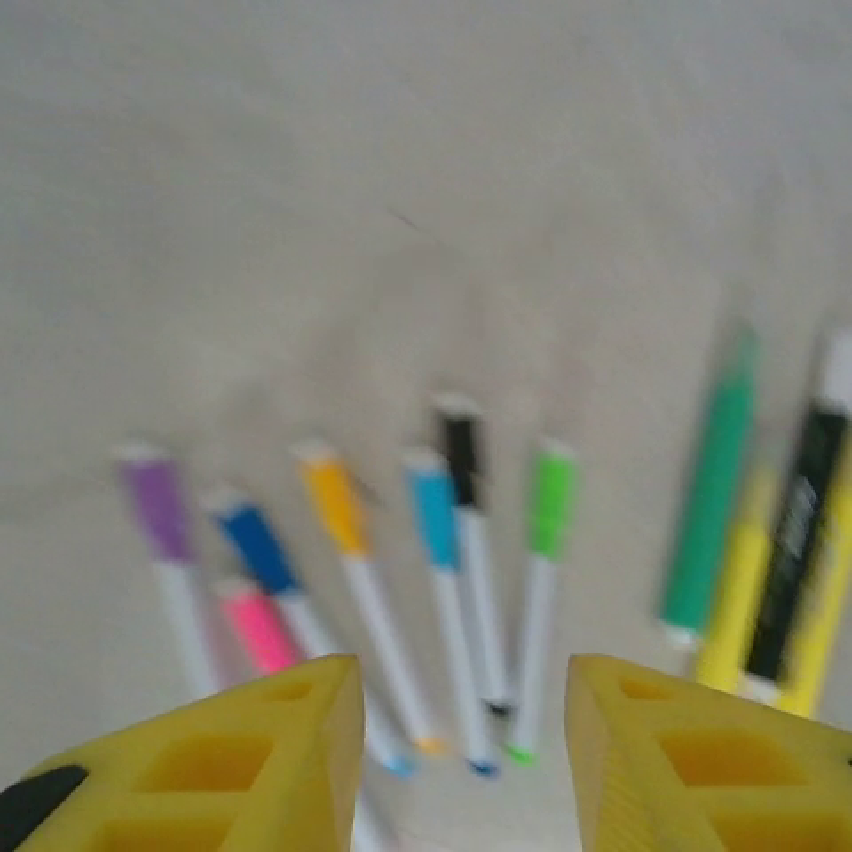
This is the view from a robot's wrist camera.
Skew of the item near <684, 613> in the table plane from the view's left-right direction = 73°
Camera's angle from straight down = 7°
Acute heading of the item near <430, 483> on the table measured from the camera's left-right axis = 78°
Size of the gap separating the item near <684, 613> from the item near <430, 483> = 0.069 metres
